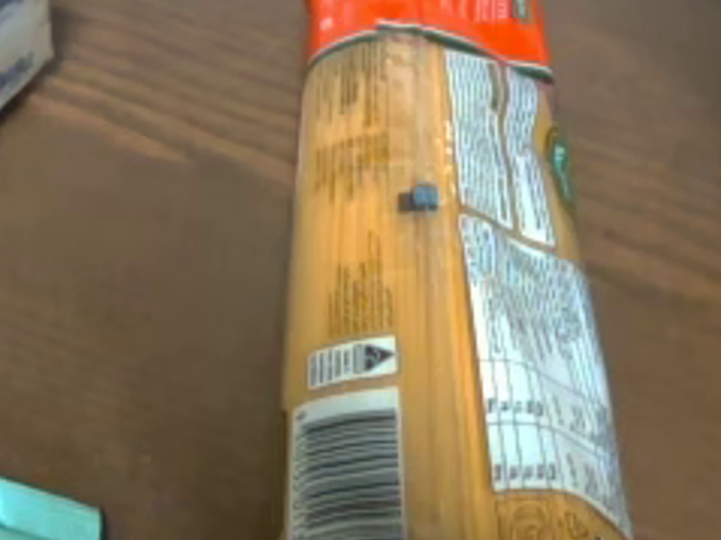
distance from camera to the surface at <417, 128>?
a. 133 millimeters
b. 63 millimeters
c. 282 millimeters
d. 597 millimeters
c.
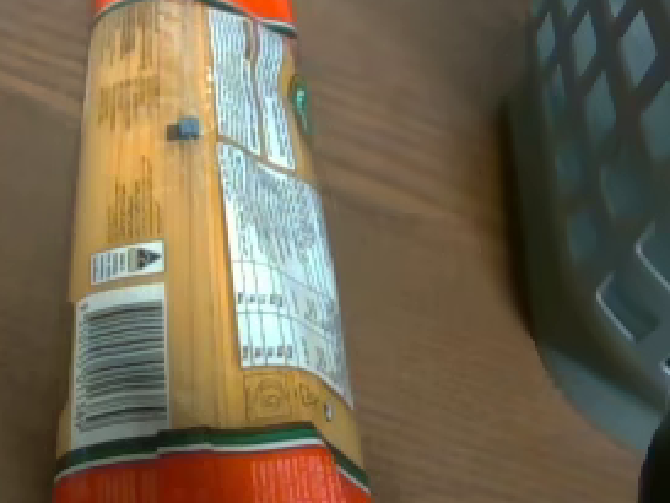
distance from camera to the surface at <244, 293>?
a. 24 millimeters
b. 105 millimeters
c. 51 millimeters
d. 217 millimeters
d.
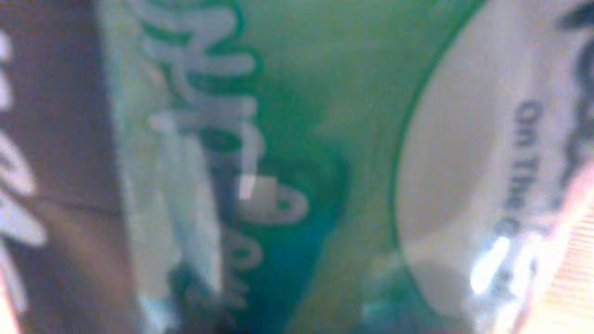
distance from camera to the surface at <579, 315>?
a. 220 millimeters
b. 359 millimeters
a.
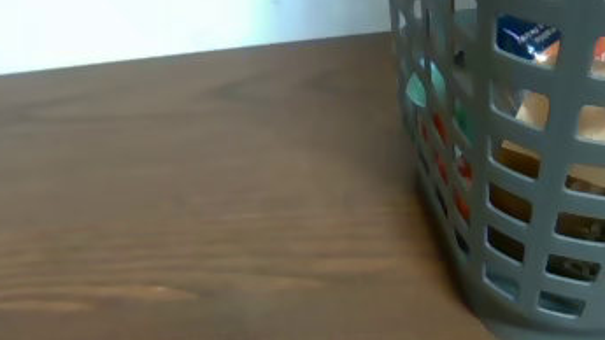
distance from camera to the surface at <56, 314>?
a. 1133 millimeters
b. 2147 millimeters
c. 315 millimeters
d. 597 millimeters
c.
